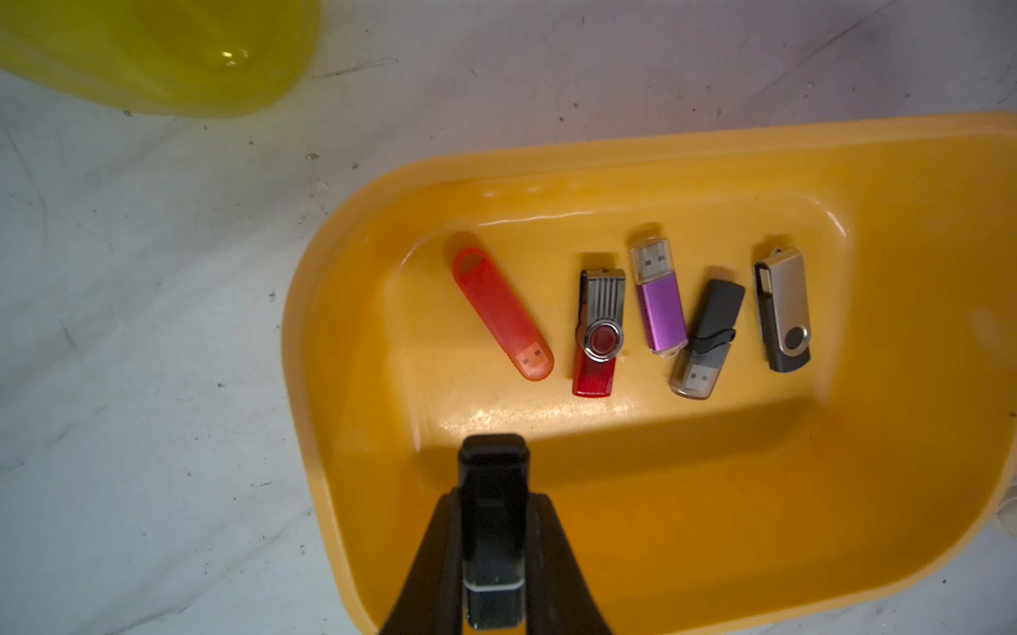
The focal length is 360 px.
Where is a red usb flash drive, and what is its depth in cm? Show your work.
Pixel: (485, 287)
Edge pixels: (461, 251), (546, 376)
Size in pixels = sqrt((546 - 461)**2 + (376 - 251)**2) = 151 px
True size ~ 6.4 cm
Depth = focal length * true size / size in pixels = 360 * 6.4 / 151 = 15.3 cm
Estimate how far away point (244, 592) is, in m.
0.18
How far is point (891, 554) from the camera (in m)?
0.15
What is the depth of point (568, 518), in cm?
17.7
